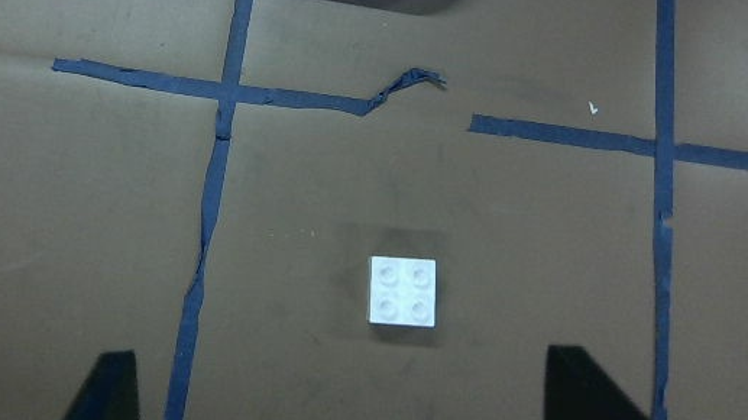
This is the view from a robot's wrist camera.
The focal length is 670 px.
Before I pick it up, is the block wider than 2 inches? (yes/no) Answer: No
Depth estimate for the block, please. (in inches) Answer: 13.0 inches
